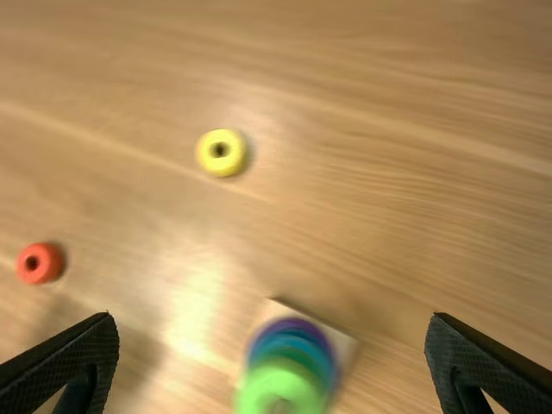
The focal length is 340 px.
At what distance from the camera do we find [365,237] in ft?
1.04

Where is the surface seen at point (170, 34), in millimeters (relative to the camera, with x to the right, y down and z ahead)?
(-115, -201, 382)

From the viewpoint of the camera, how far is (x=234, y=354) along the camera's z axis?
1.045 feet

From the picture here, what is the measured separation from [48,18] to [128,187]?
25.1 centimetres

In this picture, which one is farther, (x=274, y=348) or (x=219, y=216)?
(x=219, y=216)

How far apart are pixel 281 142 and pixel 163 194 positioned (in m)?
0.14

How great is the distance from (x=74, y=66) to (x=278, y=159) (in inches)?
10.84

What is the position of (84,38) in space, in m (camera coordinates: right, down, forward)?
(-0.225, -0.206, 0.399)

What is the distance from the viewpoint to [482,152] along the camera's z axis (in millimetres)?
312

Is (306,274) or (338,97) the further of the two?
(338,97)

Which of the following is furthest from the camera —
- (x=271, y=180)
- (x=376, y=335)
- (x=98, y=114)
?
(x=98, y=114)

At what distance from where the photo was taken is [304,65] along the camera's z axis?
0.35 metres

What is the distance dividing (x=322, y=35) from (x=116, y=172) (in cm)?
26.7

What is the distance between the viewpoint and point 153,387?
0.33 metres

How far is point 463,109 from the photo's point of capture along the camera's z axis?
1.051 ft

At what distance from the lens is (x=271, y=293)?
0.32 meters

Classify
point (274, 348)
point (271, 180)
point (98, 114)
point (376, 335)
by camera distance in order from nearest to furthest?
point (274, 348), point (376, 335), point (271, 180), point (98, 114)

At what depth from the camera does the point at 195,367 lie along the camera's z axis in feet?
1.05

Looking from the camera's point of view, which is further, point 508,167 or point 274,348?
point 508,167

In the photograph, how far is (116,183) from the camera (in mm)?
364

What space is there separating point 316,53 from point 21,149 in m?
0.36

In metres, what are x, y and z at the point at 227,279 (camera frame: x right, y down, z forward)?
(-0.043, 0.070, 0.330)

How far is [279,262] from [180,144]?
0.537ft
